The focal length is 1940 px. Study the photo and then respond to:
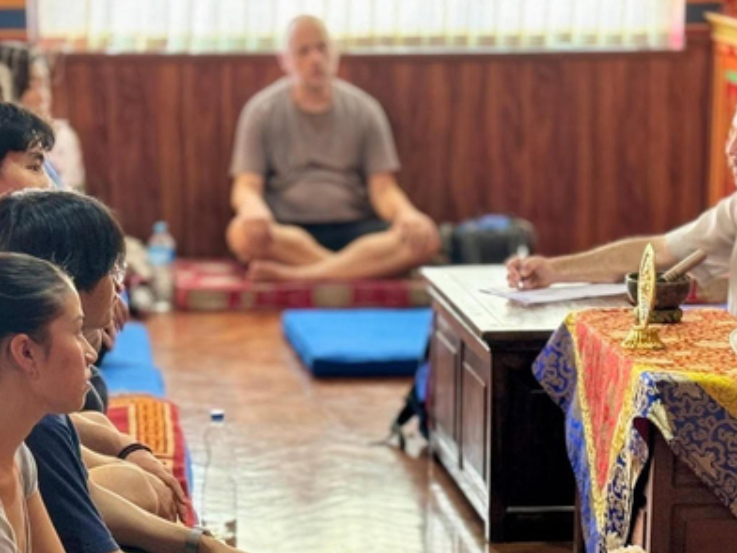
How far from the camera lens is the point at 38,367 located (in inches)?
102

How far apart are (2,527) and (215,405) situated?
3.65m

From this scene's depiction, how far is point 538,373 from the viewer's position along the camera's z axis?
4505 mm

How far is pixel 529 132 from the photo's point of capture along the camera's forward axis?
8481 millimetres

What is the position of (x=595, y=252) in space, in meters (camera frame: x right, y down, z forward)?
(0.59, -0.06, 5.02)

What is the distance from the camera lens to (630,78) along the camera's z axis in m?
8.45

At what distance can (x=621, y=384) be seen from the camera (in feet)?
13.1

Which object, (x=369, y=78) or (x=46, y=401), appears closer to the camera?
(x=46, y=401)

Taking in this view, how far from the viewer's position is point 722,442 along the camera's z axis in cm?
385

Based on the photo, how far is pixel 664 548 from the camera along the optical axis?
3958 millimetres

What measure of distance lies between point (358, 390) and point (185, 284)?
1541 mm

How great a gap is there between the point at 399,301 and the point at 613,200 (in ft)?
4.48

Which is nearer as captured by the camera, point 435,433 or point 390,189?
point 435,433

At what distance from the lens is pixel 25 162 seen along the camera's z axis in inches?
148

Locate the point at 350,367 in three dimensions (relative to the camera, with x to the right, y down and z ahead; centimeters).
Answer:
(-6, 31, 659)

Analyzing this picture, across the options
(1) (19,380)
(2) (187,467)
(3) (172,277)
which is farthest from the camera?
(3) (172,277)

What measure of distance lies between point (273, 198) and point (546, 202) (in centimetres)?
130

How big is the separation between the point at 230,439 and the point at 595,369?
5.91ft

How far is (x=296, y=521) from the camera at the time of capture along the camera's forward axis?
4991mm

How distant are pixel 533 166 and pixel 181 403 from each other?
110 inches

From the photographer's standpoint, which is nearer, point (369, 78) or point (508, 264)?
point (508, 264)

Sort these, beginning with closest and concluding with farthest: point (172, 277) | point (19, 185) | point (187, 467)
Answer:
point (19, 185) → point (187, 467) → point (172, 277)

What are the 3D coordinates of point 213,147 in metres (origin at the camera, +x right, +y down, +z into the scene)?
(-0.66, -0.55, 8.35)
